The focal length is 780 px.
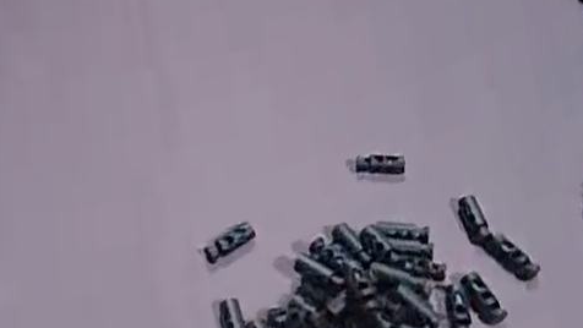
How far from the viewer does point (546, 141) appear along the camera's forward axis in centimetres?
53.3

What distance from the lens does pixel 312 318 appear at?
1.094ft

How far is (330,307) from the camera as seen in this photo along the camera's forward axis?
330 mm

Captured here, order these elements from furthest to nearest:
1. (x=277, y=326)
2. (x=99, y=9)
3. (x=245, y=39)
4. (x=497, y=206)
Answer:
1. (x=245, y=39)
2. (x=99, y=9)
3. (x=497, y=206)
4. (x=277, y=326)

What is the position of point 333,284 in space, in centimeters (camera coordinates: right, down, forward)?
(1.8, 5.2, 33.3)

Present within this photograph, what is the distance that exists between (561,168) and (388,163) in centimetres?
20.9

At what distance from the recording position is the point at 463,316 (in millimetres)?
334

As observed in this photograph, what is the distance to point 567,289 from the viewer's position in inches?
24.14

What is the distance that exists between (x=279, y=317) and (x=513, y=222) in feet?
0.98

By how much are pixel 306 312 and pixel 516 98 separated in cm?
25.7

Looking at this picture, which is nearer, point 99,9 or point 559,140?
point 559,140

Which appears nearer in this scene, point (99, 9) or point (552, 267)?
point (552, 267)

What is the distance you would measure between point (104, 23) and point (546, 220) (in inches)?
19.00

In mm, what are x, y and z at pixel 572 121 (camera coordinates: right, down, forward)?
(190, -29, 521)

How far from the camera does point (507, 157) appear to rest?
1.779 ft

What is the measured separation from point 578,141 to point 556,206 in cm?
6.3

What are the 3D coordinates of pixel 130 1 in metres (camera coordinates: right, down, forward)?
(-0.163, -0.164, 0.787)

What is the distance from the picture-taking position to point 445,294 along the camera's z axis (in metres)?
0.35

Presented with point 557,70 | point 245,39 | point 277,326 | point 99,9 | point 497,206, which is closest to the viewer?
point 277,326

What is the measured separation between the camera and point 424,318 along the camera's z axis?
1.075ft

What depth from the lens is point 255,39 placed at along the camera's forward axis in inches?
38.14

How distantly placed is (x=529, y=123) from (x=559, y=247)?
0.13 m

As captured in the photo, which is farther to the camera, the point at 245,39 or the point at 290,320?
the point at 245,39
